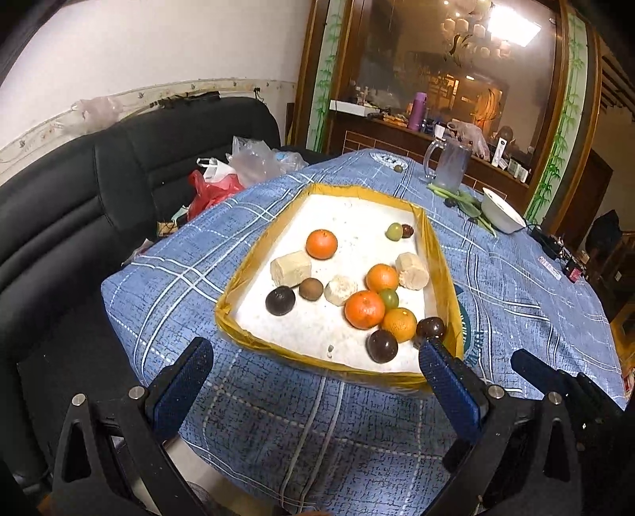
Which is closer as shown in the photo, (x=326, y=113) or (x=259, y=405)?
(x=259, y=405)

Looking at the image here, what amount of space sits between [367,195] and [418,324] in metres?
0.235

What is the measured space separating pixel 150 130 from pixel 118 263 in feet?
1.660

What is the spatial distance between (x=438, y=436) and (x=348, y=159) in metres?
0.623

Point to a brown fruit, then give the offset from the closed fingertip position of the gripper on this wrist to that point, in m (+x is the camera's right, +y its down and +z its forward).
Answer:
(310, 289), offset (-0.005, -0.015, 0.091)

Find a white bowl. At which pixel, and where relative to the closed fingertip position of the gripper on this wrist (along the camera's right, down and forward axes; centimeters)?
[502,210], offset (42.1, -16.3, 29.1)

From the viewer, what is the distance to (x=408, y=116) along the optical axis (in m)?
1.115

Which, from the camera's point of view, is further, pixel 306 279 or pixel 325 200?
pixel 325 200

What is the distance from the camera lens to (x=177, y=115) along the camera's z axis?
0.745 metres

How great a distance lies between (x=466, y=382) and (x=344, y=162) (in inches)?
23.28

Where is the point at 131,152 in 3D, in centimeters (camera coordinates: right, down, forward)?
(-65.7, -40.7, 60.6)

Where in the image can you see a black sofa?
(99, 190)

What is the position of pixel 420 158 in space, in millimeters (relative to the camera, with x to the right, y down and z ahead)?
(543, -567, 1105)

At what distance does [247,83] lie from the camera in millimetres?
1122

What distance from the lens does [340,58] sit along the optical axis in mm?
1004

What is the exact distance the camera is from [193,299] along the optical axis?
194 millimetres

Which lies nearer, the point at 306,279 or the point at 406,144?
the point at 306,279

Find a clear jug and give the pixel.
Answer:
(450,167)

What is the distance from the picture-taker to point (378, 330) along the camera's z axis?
19.2 centimetres

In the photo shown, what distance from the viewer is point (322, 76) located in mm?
1219

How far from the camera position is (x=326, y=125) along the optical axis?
51.21 inches
